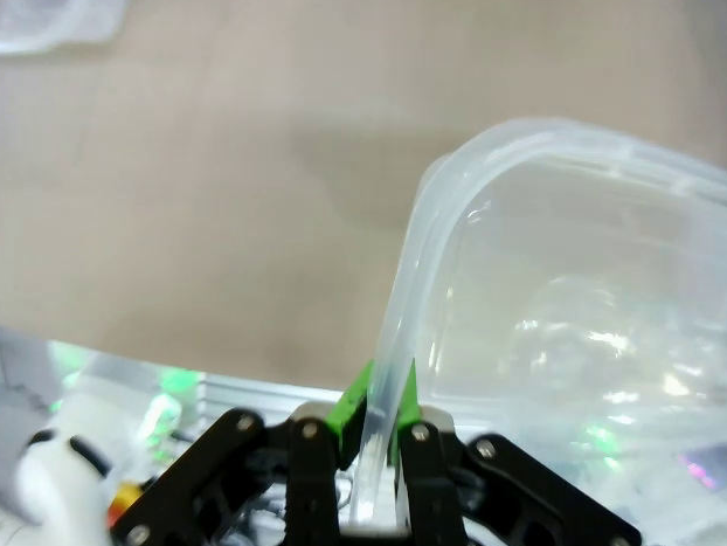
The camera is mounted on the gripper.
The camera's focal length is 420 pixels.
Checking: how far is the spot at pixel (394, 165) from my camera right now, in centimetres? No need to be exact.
33

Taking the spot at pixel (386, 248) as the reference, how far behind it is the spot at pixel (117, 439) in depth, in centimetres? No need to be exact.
6

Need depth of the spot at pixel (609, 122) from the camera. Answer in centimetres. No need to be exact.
33

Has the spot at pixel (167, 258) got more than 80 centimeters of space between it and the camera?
no

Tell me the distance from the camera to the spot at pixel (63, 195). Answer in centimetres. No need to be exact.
32

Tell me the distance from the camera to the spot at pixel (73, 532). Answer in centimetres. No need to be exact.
27

